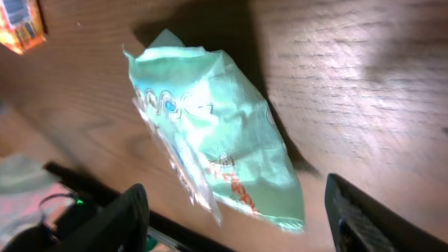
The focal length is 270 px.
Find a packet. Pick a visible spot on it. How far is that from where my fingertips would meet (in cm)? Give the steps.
Where the fingertips would meet: pixel (228, 201), depth ~ 9.5 cm
Packet: pixel (202, 107), depth ~ 10.9 cm
Ahead = object depth - fingertip depth = 10.9 - 9.5 = 1.4 cm
Right of the fingertips ~ -1.0 cm
Down from the fingertips ~ -3.3 cm
Total distance = sqrt(ahead**2 + right**2 + down**2) = sqrt(1.4**2 + (-1.0)**2 + (-3.3)**2) = 3.7 cm
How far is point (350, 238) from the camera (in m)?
0.080
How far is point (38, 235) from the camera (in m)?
0.457
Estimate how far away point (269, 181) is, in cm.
14.2
